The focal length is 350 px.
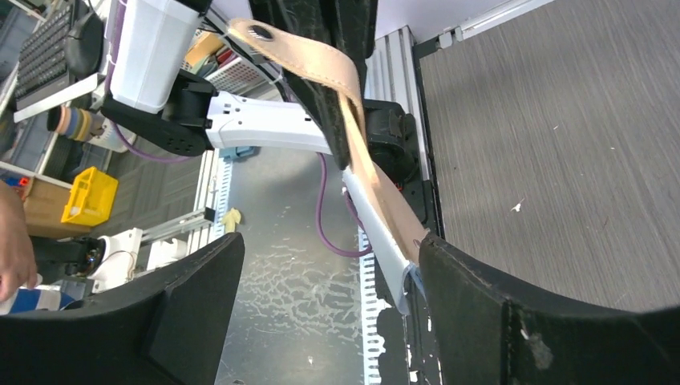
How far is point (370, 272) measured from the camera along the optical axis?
53.4cm

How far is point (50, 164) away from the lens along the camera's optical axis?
9.895 ft

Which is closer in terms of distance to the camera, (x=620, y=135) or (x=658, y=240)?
(x=658, y=240)

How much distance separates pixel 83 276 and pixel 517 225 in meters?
0.94

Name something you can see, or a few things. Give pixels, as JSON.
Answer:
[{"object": "shiny clear sleeve", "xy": [384, 241]}]

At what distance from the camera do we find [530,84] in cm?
50.1

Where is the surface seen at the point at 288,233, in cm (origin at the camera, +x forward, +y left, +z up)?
(65.5, 8.9, -6.8)

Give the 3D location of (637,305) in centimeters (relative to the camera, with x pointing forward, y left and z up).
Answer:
(35.5, -31.2, -11.3)

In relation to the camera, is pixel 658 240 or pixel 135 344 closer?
pixel 135 344

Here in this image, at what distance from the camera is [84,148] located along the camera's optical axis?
328.3 centimetres

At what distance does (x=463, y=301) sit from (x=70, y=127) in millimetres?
3545

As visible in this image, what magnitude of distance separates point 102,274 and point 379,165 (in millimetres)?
774

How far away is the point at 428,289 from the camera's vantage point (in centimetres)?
13.5

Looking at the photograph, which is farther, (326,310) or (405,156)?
(326,310)

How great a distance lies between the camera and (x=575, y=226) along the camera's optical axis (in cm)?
40.9

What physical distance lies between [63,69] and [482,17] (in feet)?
2.32

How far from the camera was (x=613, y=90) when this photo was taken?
1.435 feet

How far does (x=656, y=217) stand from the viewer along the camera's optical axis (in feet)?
1.22
